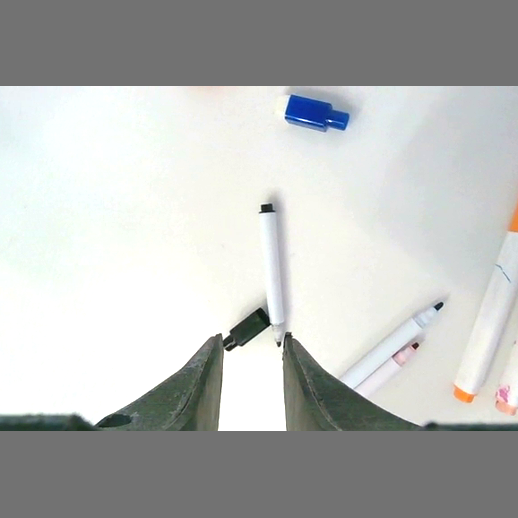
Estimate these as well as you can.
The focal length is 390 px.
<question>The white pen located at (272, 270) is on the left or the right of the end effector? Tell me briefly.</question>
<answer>Right, I think.</answer>
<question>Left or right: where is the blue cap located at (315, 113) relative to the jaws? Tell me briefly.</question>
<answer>Right!</answer>
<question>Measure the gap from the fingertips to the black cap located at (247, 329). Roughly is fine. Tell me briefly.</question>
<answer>The gap is 88 millimetres.</answer>
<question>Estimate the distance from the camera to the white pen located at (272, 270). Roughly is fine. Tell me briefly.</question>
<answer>That's 231 millimetres.</answer>
